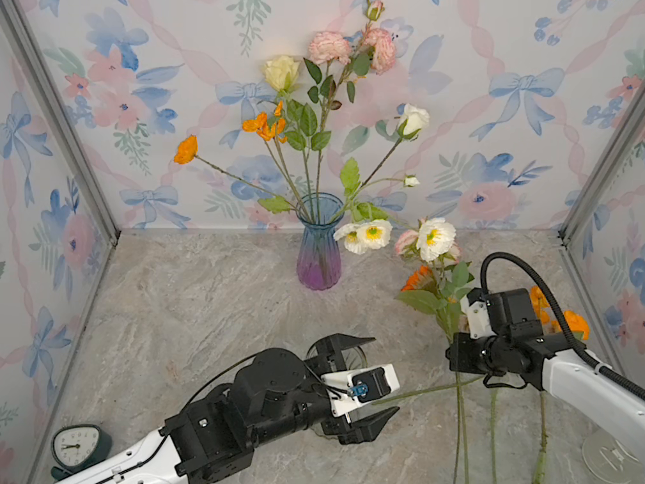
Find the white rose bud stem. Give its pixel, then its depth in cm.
(413, 119), 83.6 cm
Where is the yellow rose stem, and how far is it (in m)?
(282, 73), 0.893 m
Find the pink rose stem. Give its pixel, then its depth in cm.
(333, 65), 90.5 cm
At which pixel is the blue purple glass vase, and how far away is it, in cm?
(319, 254), 104.7 cm
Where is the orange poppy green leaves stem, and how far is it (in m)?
(541, 457), 0.852 m
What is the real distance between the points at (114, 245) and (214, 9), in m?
0.642
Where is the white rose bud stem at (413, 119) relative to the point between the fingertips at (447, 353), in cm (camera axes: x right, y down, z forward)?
-8.0, -42.0, -7.3
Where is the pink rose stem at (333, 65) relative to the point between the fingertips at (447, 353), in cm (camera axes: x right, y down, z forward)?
-21.7, -54.6, -0.4
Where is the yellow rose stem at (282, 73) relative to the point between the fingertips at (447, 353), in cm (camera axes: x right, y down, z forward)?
-31.3, -52.5, -1.6
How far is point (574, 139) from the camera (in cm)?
106.3
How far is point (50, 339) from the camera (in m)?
0.994
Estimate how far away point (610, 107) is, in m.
1.004
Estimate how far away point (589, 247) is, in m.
1.194
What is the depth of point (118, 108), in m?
1.004
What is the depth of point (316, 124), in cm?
94.4
